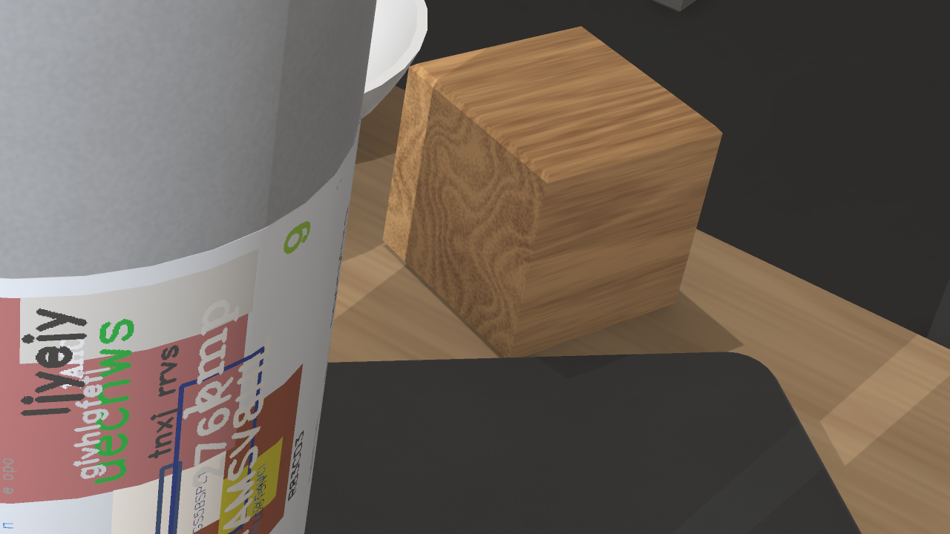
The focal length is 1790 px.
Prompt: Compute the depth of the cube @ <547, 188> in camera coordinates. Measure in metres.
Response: 0.415

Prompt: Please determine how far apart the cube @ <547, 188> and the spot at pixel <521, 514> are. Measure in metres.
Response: 0.076

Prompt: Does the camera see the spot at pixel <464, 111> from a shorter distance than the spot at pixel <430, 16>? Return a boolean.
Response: True

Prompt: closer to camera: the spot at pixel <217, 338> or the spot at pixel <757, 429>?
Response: spot at pixel <217, 338>

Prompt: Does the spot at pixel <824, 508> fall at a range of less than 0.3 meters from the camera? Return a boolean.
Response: False

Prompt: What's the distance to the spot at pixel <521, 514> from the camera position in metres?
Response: 0.391

